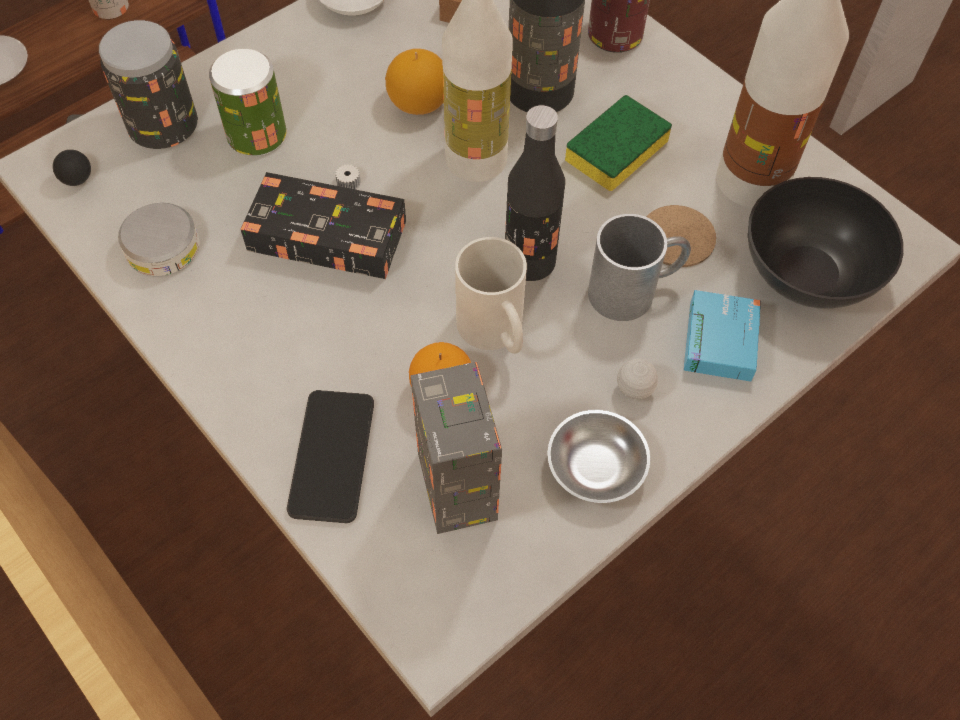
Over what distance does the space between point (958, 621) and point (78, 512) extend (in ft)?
5.172

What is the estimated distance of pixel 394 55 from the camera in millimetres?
1368

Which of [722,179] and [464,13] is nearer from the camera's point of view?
[464,13]

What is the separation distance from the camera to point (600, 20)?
1.338 meters

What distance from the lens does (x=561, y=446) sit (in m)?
1.065

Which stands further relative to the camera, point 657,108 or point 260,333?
point 657,108

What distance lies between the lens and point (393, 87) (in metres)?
1.267

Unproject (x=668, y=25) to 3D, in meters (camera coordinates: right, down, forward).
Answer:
(0.466, -0.826, 2.572)

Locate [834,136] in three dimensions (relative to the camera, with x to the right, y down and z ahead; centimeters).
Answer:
(81.3, -51.3, 238.8)

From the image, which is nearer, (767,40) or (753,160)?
(767,40)

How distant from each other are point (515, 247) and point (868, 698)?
1.133m

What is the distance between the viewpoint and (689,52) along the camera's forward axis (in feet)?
4.516

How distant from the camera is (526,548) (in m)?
1.020

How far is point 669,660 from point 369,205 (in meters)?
1.007

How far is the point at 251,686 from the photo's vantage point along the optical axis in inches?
68.56

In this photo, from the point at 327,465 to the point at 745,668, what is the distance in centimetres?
102.1

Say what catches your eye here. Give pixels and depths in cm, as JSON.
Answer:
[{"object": "mug", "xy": [490, 309], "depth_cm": 106.8}]

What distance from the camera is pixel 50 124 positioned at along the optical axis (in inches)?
93.20
